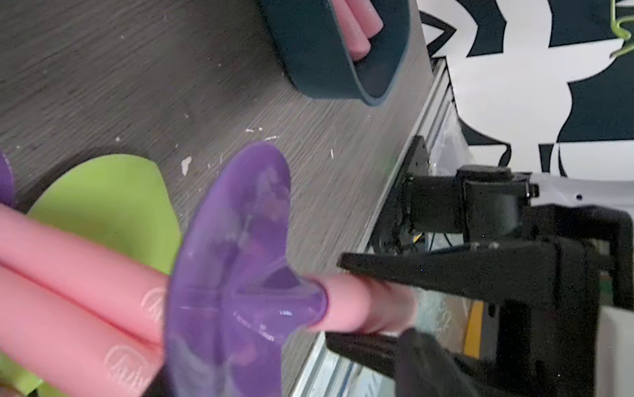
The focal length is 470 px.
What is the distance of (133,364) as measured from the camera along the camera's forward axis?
0.607 ft

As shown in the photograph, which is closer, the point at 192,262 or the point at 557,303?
the point at 192,262

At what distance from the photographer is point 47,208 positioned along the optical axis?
200mm

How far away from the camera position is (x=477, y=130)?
0.83 meters

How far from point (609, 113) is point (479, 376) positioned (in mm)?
690

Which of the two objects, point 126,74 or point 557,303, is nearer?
point 557,303

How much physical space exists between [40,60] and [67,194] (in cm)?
5.7

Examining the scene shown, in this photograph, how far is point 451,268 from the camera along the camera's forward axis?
7.25 inches

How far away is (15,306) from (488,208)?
450 millimetres

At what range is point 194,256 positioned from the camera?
3.44 inches

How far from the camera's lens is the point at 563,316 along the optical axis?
17.4 centimetres

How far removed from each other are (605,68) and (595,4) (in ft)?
0.31

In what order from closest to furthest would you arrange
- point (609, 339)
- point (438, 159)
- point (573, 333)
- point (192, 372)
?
point (192, 372)
point (609, 339)
point (573, 333)
point (438, 159)

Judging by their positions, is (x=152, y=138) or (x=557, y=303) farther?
(x=152, y=138)

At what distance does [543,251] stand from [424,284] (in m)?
0.04

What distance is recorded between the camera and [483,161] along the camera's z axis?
86.3 cm

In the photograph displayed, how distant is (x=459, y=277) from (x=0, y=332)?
6.12 inches

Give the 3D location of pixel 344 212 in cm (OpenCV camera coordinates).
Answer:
(2.6, 0.8, 46.2)

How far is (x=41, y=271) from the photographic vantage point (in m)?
0.17

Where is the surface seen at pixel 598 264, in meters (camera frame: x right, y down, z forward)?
(0.098, 0.019, 0.176)

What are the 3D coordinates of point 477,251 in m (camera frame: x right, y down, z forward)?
(0.059, 0.016, 0.183)

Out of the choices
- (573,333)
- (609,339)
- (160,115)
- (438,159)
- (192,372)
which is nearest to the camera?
(192,372)

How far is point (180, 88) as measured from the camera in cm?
26.9
